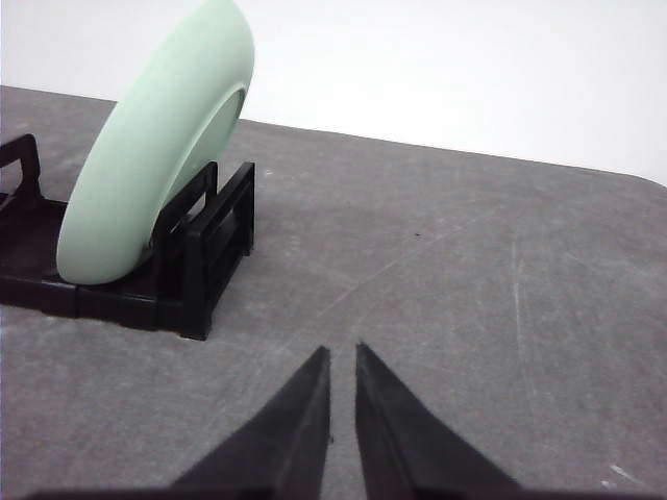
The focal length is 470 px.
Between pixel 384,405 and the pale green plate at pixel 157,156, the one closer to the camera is pixel 384,405.
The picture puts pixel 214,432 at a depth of 10 inches.
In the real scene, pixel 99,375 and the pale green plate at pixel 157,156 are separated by 5 inches, point to point.
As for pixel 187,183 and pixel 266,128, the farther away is pixel 266,128.
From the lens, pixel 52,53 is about 27 inches away.
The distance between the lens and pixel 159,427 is 10 inches.
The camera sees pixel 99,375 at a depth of 11 inches.
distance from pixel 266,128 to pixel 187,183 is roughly 16 inches
